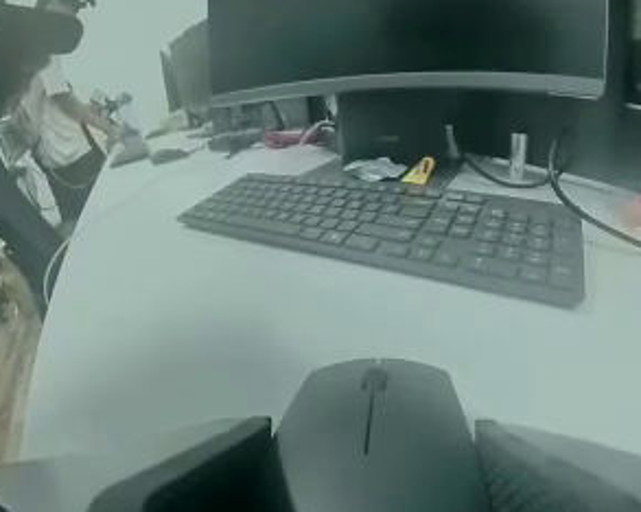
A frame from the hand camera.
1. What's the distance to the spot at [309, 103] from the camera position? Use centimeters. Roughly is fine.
86 centimeters
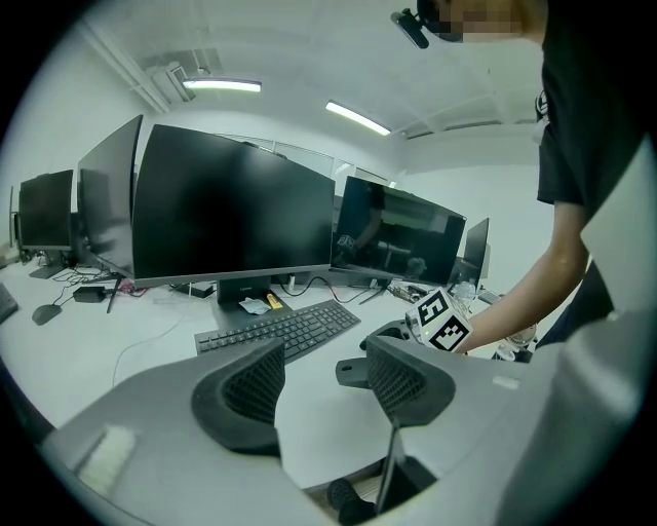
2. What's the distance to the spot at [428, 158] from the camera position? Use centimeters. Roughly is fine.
265 centimeters
